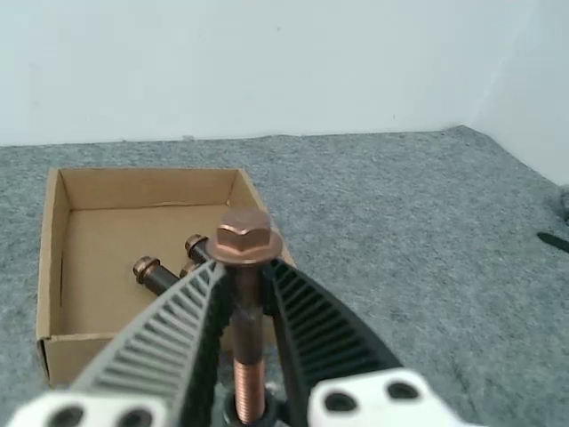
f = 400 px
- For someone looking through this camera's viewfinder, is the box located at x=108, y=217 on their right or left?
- left
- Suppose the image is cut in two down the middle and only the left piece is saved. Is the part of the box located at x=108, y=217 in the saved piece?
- yes
